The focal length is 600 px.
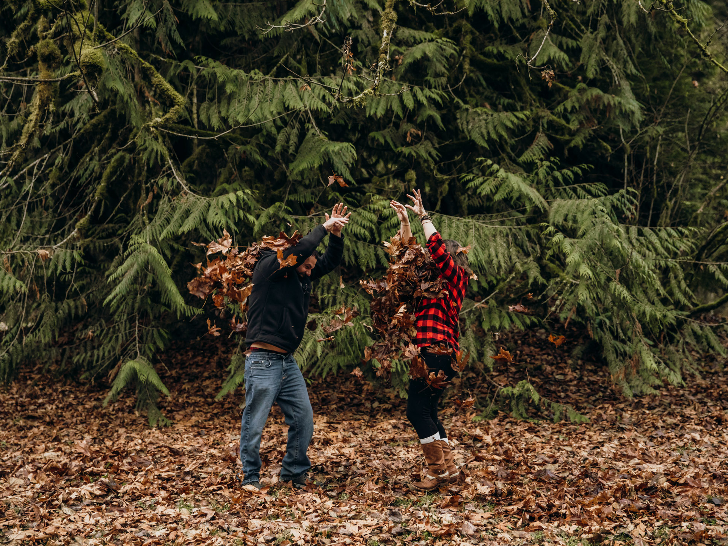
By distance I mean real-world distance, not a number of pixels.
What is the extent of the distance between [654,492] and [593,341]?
17.0 feet

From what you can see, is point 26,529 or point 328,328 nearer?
point 26,529

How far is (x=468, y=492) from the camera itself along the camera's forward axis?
469 centimetres

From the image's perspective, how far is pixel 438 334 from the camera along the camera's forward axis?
4.54m

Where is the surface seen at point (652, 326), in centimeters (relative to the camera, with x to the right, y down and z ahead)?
(358, 67, 740)

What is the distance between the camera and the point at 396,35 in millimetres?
7941

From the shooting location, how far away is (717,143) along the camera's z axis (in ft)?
39.6

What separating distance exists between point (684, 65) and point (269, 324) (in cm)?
1013

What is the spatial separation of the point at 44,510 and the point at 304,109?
4871mm

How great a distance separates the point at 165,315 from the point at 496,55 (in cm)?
636

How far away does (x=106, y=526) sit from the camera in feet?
13.6

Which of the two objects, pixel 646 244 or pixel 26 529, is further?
pixel 646 244

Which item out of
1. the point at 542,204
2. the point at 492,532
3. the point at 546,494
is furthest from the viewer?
the point at 542,204

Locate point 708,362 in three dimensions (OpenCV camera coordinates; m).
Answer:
(5.74, 1.49, 9.92)

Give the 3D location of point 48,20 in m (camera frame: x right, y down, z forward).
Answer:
(-4.20, -3.36, 7.94)

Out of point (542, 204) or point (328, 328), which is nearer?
point (328, 328)

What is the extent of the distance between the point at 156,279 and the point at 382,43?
150 inches

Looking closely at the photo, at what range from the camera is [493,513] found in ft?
13.9

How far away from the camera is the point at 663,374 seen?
24.3 ft

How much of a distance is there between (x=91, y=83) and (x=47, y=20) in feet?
5.93

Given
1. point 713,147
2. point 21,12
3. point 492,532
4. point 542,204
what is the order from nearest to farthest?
point 492,532, point 542,204, point 21,12, point 713,147

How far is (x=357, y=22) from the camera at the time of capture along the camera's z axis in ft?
24.9

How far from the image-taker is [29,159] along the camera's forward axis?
8.89 metres
